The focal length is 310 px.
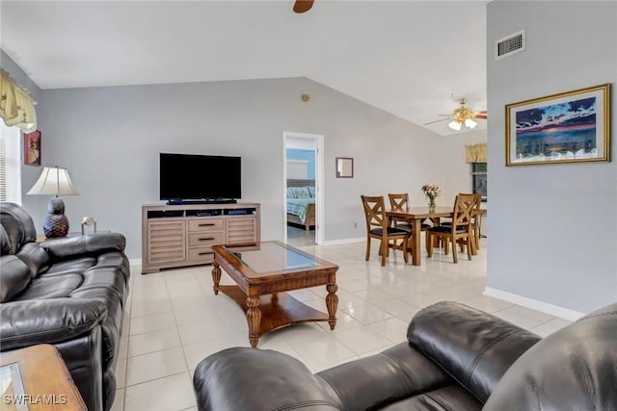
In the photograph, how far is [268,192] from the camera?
5.32m

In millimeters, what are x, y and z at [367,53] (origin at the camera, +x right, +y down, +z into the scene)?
(845, -2171, 4406)

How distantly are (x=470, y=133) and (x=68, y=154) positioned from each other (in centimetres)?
750

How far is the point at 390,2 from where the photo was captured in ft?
10.7

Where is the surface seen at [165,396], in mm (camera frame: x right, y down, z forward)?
(-770, 1027, 1664)

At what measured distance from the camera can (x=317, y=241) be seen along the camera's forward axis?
6004mm

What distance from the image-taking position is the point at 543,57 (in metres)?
2.72

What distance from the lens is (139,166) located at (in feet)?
14.4

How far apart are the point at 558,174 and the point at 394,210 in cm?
274

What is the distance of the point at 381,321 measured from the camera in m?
2.56

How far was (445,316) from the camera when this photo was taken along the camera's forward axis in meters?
1.21

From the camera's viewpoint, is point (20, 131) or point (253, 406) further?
point (20, 131)

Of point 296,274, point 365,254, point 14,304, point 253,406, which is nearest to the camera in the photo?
point 253,406

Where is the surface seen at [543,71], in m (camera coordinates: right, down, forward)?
(2.07, -1.18, 2.73)

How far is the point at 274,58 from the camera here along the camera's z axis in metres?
4.28

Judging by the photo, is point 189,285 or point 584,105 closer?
point 584,105

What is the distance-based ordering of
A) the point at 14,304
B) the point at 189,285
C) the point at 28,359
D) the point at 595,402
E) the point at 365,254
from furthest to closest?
the point at 365,254, the point at 189,285, the point at 14,304, the point at 28,359, the point at 595,402

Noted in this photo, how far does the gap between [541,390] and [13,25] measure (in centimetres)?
382

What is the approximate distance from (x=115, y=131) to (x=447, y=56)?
469cm

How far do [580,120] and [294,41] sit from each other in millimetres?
3060

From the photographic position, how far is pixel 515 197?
9.78 ft

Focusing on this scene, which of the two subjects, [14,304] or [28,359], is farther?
[14,304]

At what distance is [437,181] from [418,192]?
2.09 ft
